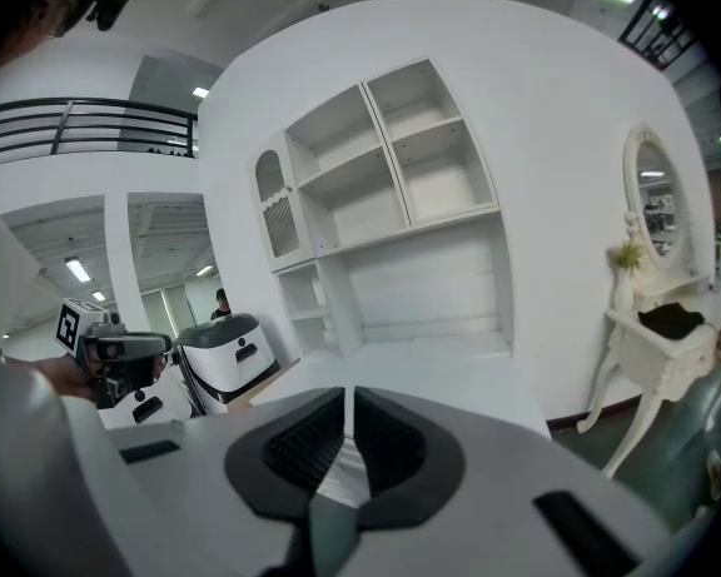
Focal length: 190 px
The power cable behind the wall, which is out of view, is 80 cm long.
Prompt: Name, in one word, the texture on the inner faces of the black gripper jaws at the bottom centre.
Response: Ridged

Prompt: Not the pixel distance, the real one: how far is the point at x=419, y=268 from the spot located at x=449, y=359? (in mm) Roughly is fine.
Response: 416 millimeters

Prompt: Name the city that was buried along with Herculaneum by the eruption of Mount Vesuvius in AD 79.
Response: The city was Pompeii.

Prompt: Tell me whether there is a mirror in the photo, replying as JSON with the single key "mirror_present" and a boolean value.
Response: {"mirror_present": true}

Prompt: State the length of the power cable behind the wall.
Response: The power cable behind the wall is 80 cm long.

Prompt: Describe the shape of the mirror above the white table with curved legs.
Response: The mirror is oval.

